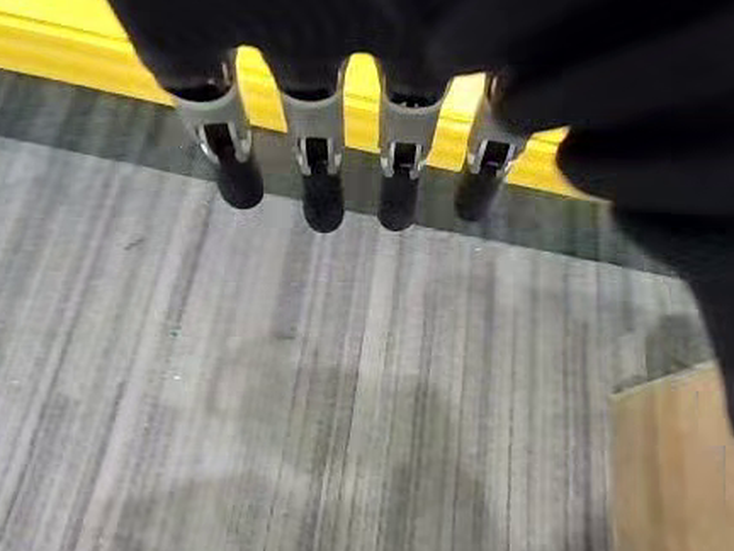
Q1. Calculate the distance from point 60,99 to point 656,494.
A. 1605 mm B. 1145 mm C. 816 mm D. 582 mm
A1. C

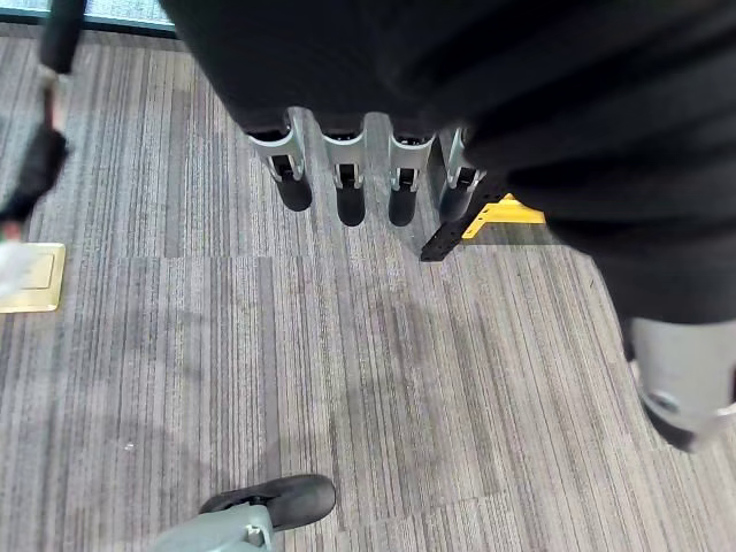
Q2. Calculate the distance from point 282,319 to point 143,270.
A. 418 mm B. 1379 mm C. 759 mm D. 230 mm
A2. D

